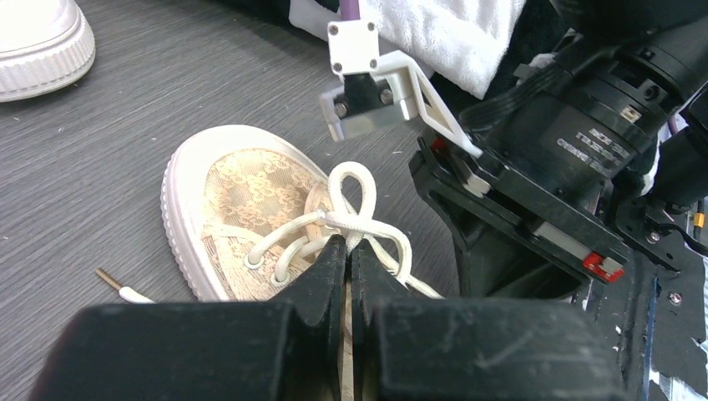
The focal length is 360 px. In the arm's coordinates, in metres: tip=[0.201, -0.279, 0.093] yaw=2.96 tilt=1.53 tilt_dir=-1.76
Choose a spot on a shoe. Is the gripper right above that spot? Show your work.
Shoe: at (48, 46)
Going straight down, the gripper lands at: (348, 245)
Gap right in the image ≈ -0.178 m
Gap up in the image ≈ 0.128 m
Image right, in the arm's axes = (cos(yaw), sin(yaw)) = (cos(2.96), sin(2.96)) = (-0.984, 0.181)
Image up, in the arm's axes = (-sin(yaw), cos(yaw)) = (-0.181, -0.984)
Move = gap right · image right + gap up · image up = -0.178 · (-0.984, 0.181) + 0.128 · (-0.181, -0.984) = (0.152, -0.158) m
Goal = tip + move = (0.201, -0.279) + (0.152, -0.158) = (0.353, -0.437) m
Distance to move = √(0.152² + (-0.158)²) = 0.219 m
Lined up (within 0.02 m)? 0.219 ≥ 0.02, so no
